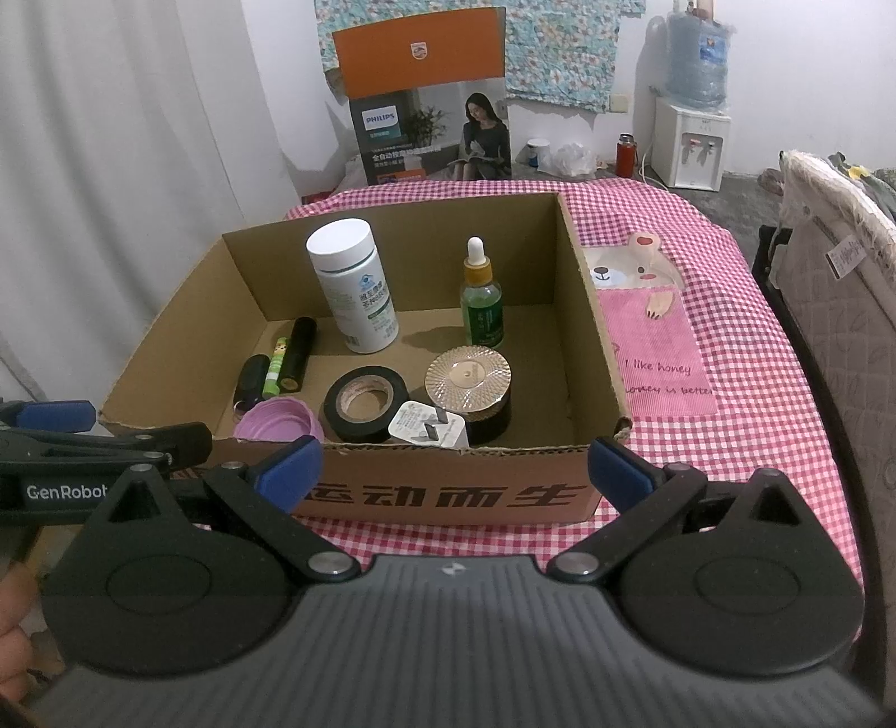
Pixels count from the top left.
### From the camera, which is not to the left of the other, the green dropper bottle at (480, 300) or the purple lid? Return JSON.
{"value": "the green dropper bottle"}

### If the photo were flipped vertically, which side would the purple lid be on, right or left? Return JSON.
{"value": "left"}

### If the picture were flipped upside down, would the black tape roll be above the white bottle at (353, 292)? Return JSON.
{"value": "yes"}

